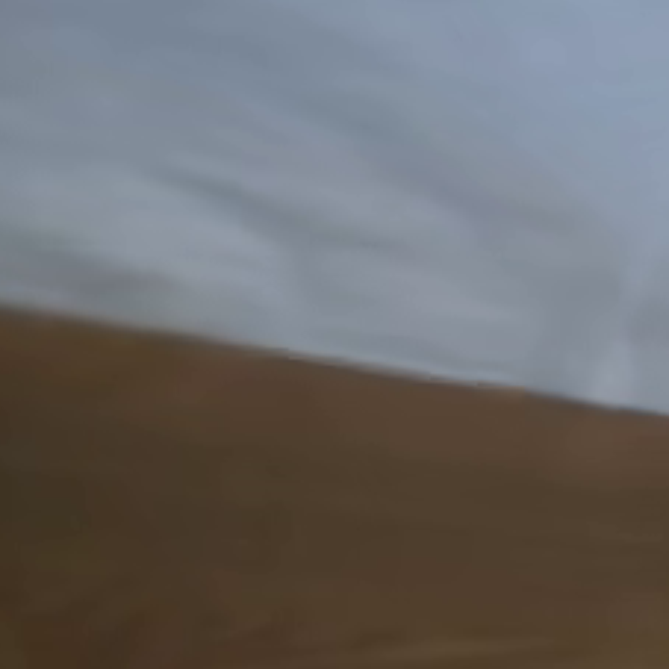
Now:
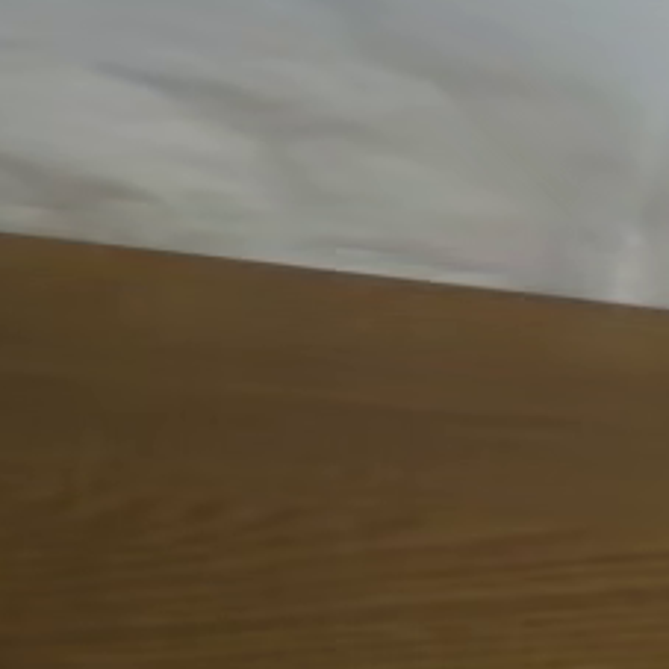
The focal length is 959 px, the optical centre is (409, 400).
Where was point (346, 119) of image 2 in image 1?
[360, 229]
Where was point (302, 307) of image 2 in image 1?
[307, 402]
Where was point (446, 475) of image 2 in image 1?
[427, 588]
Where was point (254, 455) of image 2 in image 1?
[255, 560]
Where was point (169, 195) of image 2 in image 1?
[191, 286]
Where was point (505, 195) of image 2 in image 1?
[503, 304]
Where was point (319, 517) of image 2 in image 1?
[309, 627]
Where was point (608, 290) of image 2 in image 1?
[594, 393]
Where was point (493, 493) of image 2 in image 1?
[468, 608]
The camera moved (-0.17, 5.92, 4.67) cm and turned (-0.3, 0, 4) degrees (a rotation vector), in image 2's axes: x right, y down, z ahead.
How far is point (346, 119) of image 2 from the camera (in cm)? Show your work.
Same point in image 1: (360, 229)
Lens distortion: small
Without the rotation = (360, 229) rotated by (0.3, 0, -4) degrees = (348, 228)
Shift in y = 228 - 119 = 109 px
Pixels from centre = 228 - 400 = -172 px
Depth = (focal length * move down - pixels from centre * move ahead) / shift = (959 * 5.92 - (-172) * 4.67) / 109 = (5677.28 - (-803.24)) / 109 = 6480.52 / 109 = 59.5 cm
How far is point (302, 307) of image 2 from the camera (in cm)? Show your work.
Same point in image 1: (307, 402)
Lens distortion: small
Without the rotation = (307, 402) rotated by (0.3, 0, -4) degrees = (307, 404)
Shift in y = 404 - 307 = 97 px
Pixels from centre = 404 - 400 = 4 px
Depth = (focal length * move down - pixels from centre * move ahead) / shift = (959 * 5.92 - 4 * 4.67) / 97 = (5677.28 - 18.68) / 97 = 5658.6 / 97 = 58.3 cm
